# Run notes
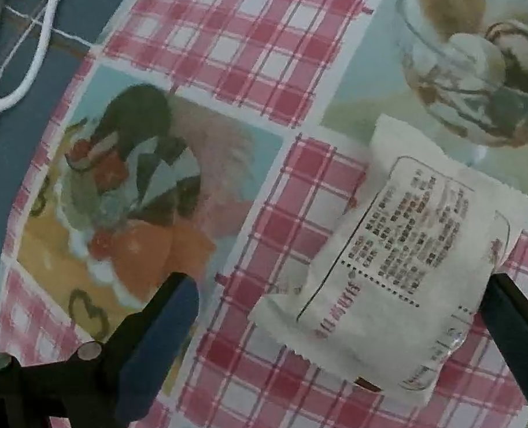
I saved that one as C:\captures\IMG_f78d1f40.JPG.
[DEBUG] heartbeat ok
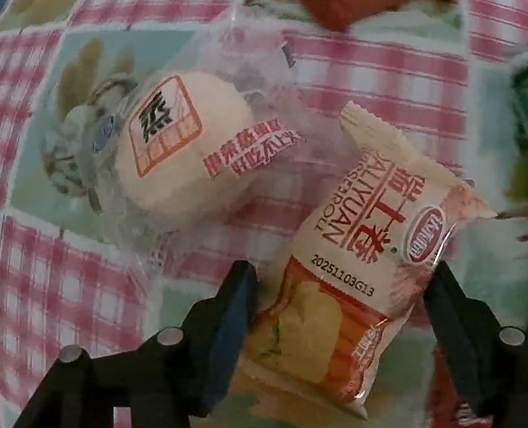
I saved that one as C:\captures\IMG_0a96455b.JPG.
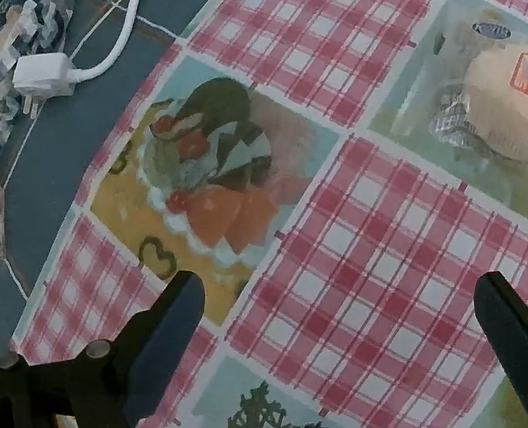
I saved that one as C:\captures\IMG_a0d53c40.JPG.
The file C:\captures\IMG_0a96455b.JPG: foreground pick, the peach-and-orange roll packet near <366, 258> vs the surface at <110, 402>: The surface at <110, 402>
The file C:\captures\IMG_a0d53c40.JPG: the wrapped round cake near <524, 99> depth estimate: 0.108 m
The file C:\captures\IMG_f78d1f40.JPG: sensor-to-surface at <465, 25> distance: 0.118 m
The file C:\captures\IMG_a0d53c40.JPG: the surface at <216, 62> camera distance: 0.200 m
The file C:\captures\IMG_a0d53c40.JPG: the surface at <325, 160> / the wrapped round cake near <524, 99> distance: 0.098 m
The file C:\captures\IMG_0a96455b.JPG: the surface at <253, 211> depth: 0.147 m
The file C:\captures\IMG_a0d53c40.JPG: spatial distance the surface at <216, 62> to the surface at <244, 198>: 0.087 m
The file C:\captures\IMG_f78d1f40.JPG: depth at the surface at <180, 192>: 0.140 m
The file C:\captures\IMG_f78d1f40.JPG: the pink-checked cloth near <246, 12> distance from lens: 0.146 m
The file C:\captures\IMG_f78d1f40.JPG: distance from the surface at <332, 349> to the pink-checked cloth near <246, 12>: 0.144 m
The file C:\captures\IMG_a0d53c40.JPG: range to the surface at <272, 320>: 0.168 m
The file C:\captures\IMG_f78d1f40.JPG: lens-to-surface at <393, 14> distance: 0.127 m
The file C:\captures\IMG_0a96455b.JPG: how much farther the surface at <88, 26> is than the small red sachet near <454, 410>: 0.080 m
